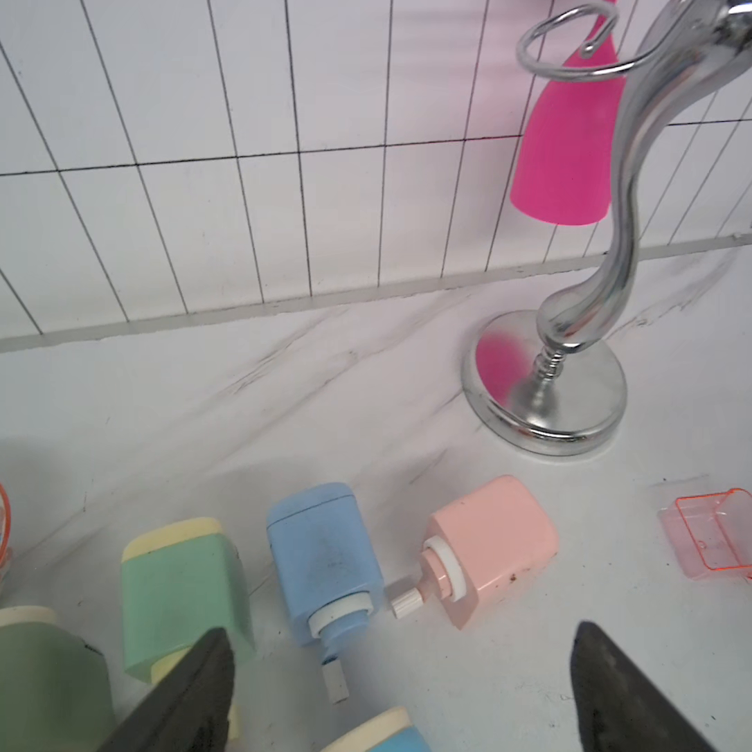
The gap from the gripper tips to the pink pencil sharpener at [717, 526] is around 373 millimeters.
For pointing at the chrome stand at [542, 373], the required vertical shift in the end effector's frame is down.
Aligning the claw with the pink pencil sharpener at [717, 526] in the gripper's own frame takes 257 millimeters to the right and 169 millimeters down.
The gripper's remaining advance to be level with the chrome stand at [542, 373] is 301 millimeters.
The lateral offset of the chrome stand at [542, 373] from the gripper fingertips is 138 millimeters to the right.
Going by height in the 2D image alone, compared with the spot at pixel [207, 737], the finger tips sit higher.
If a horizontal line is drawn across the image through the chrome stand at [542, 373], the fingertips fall below it.
